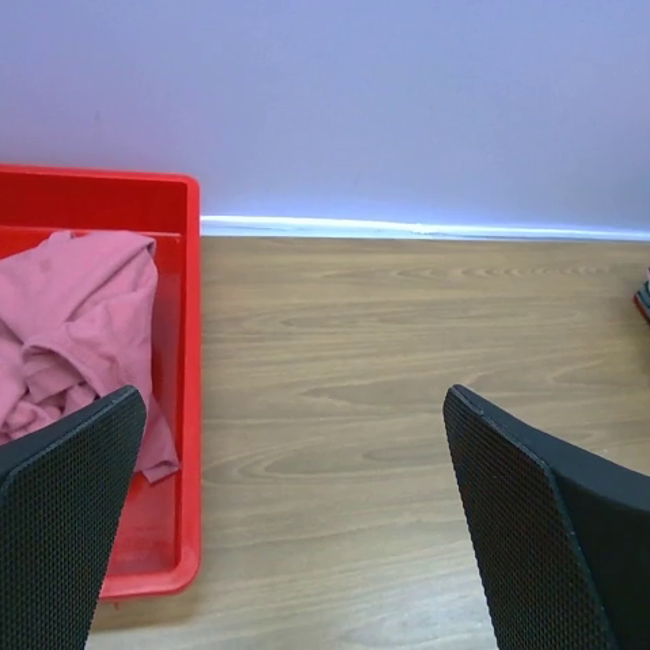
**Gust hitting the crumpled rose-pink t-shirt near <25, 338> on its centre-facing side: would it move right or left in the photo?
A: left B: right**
A: left

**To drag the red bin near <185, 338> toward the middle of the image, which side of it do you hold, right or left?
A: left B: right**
B: right

